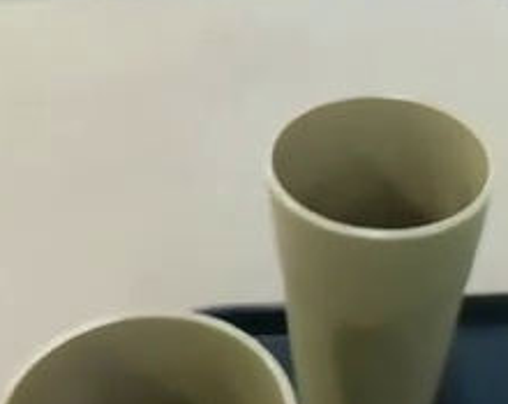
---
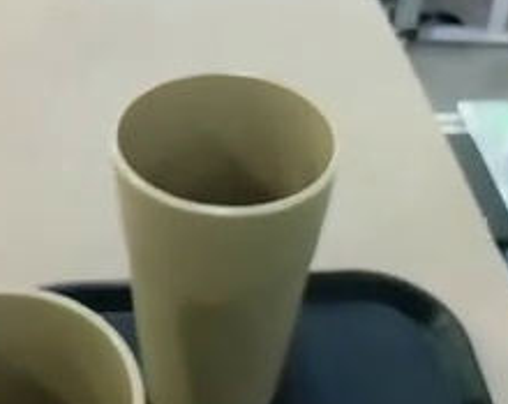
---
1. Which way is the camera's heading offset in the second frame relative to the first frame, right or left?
right
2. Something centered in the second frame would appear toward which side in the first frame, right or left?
right
